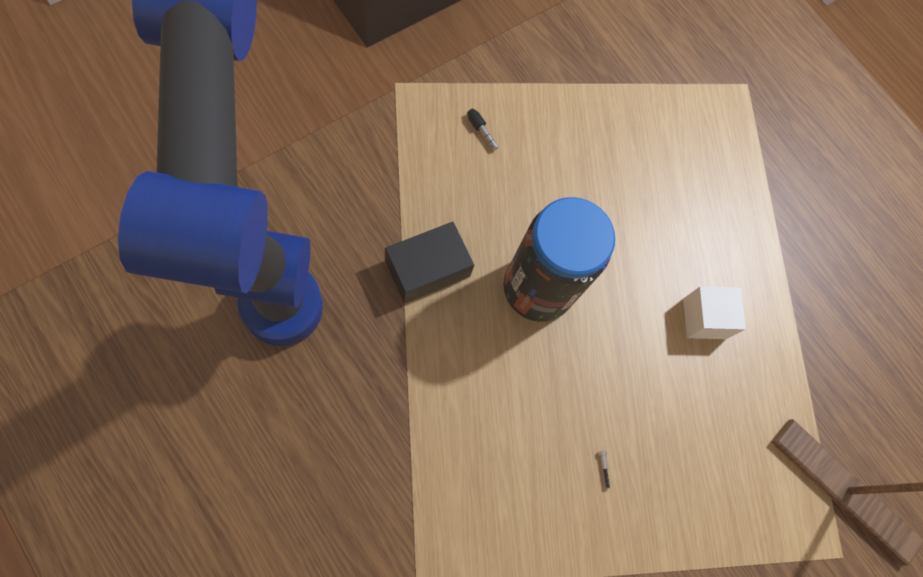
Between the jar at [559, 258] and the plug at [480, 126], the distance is 0.241 m.
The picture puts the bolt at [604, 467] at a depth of 0.679 m.
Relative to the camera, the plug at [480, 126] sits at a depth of 0.767 m.
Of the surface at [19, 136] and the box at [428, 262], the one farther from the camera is the surface at [19, 136].
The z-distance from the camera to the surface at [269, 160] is 0.741 m.
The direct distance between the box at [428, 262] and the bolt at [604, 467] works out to 0.251 m.
